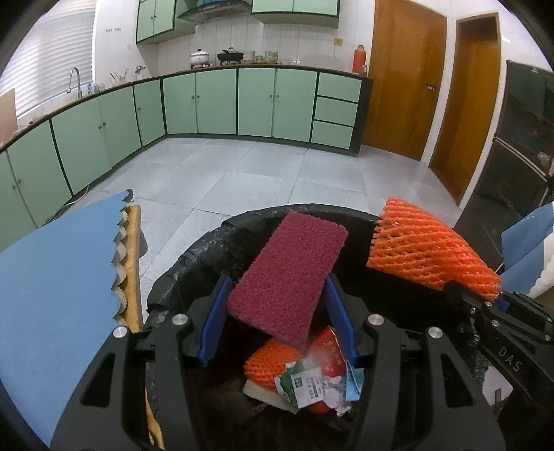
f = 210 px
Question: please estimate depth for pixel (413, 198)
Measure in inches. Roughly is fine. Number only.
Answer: 55

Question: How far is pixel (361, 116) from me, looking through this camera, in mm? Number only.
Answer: 1587

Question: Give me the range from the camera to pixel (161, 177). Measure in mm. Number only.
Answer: 1389

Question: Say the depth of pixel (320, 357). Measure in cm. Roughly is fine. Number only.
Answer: 31

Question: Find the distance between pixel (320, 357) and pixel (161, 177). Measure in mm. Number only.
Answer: 1553

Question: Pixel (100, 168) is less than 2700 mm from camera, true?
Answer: Yes

